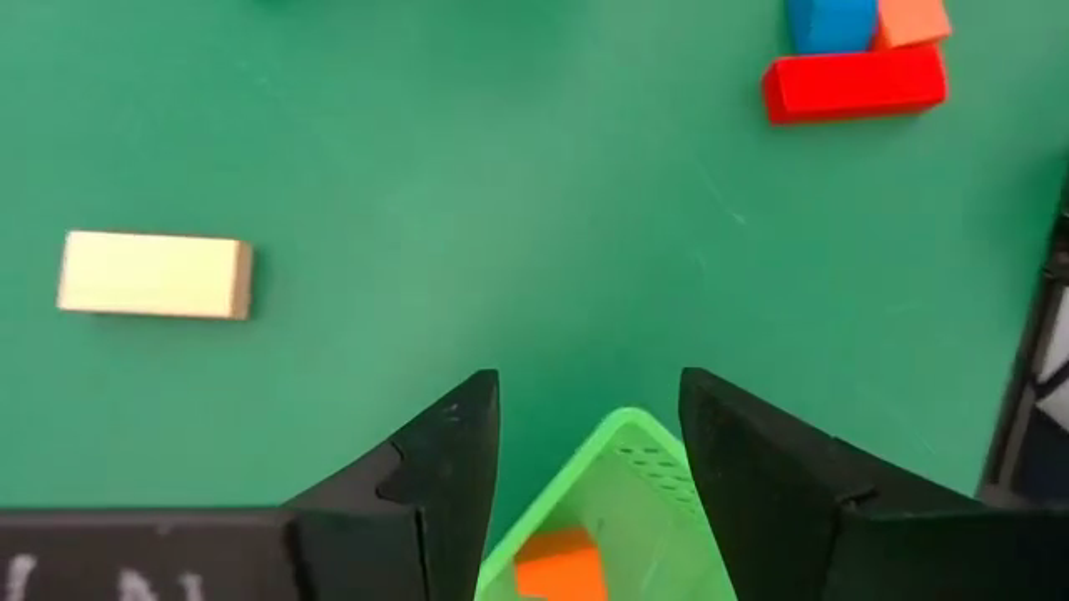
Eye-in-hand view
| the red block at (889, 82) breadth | 0.027 metres. |
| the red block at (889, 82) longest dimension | 0.080 metres. |
